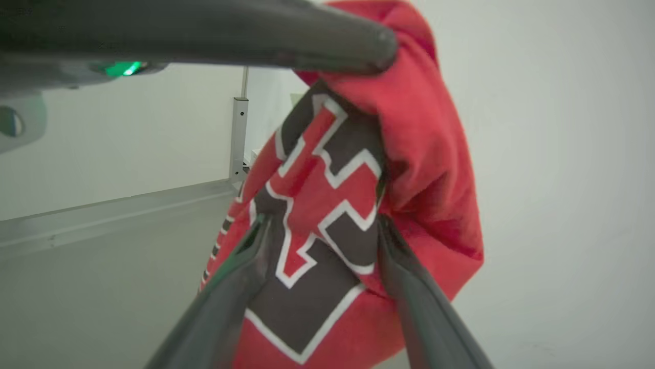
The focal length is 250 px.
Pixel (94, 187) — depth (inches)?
~21.3 inches.
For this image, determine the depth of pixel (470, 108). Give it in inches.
~16.5 inches.
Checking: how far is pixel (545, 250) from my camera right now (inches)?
~16.3 inches.
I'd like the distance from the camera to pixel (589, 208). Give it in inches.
~15.1 inches.
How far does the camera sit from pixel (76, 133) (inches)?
~19.1 inches.
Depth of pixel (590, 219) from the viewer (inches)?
~15.1 inches.
